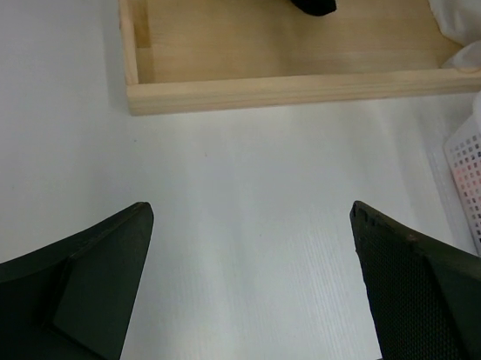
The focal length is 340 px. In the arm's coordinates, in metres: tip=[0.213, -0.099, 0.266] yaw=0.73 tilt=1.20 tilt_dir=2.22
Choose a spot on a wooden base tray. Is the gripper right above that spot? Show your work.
Wooden base tray: pixel (285, 43)
Spot straight below the gripper: (204, 251)
Gap right in the picture ≈ 0.102 m
Gap up in the picture ≈ 0.290 m
Picture right, in the arm's axes = (cos(yaw), sin(yaw)) = (cos(0.73), sin(0.73)) = (0.745, 0.667)
Picture up, in the arm's axes = (-sin(yaw), cos(yaw)) = (-0.667, 0.745)
Move = gap right × picture right + gap up × picture up = 0.102 × (0.745, 0.667) + 0.290 × (-0.667, 0.745) = (-0.117, 0.284) m
Goal = tip + move = (0.213, -0.099) + (-0.117, 0.284) = (0.096, 0.185) m
Length of the move = √((-0.117)² + 0.284²) = 0.307 m
Lined up (within 0.02 m)? 0.307 ≥ 0.02, so no
